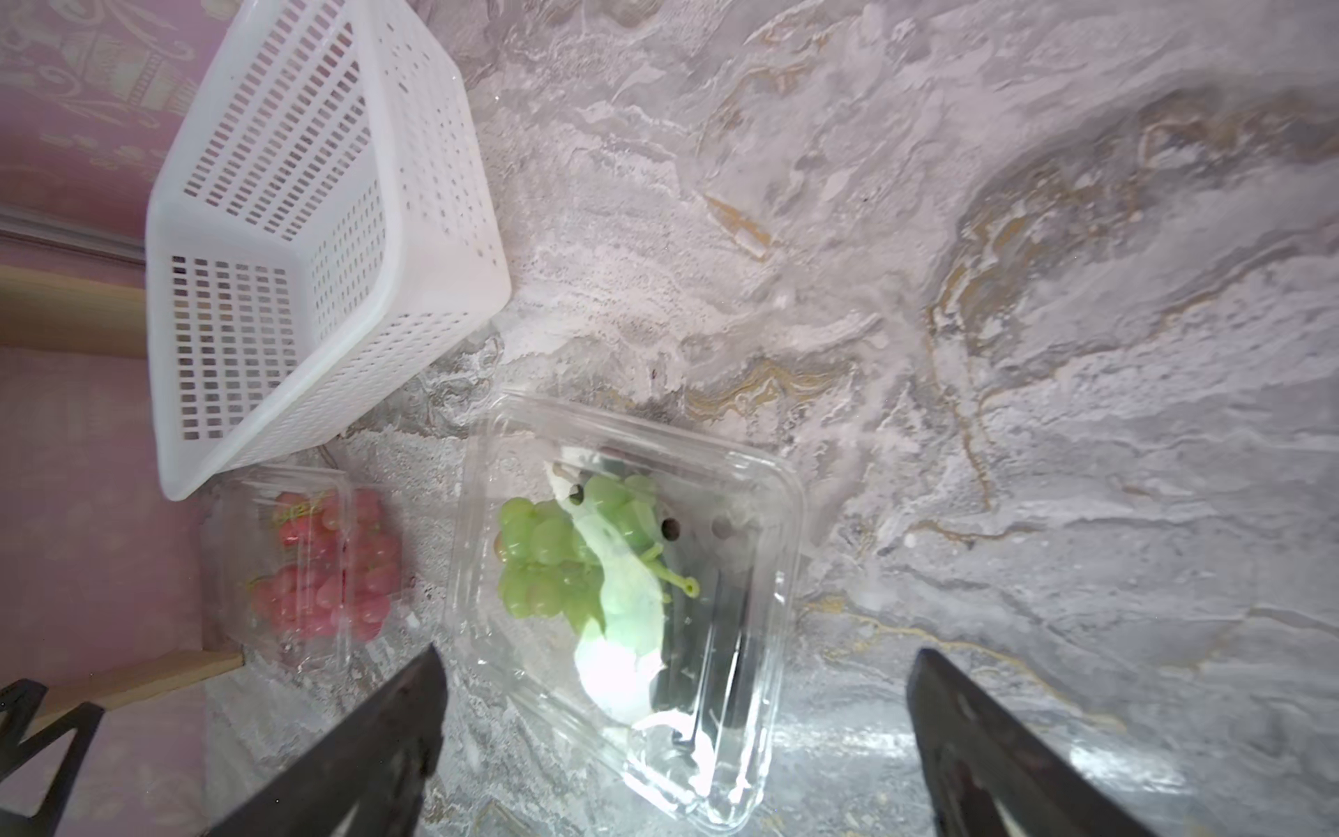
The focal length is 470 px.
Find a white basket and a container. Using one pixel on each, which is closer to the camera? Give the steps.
White basket: at (328, 266), depth ≈ 45.1 cm
Container: at (630, 530), depth ≈ 20.6 cm
Compare the depths: 20.6 < 45.1
Closer to the camera: container
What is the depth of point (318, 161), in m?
0.404
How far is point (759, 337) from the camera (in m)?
0.236
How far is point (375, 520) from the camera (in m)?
0.380
